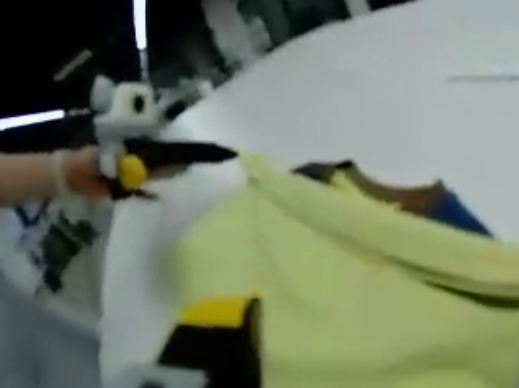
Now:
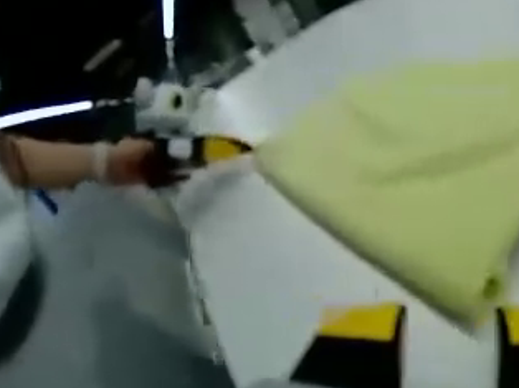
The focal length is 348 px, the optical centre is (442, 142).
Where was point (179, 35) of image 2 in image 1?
[152, 46]
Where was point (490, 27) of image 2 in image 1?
[400, 123]
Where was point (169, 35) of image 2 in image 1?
[142, 46]
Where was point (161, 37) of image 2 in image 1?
[133, 47]
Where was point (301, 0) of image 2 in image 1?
[273, 17]
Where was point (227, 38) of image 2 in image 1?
[198, 53]
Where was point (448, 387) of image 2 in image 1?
out of view
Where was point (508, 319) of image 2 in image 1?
on the gripper
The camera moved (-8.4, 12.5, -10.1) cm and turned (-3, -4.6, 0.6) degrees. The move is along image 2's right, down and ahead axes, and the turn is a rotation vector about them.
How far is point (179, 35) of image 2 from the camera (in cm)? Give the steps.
Same point in image 1: (152, 46)
Lens distortion: too large to triangulate
Depth ≈ 405.0 cm
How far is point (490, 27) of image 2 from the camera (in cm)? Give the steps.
Same point in image 1: (400, 123)
Lens distortion: too large to triangulate
Depth ≈ 47.5 cm
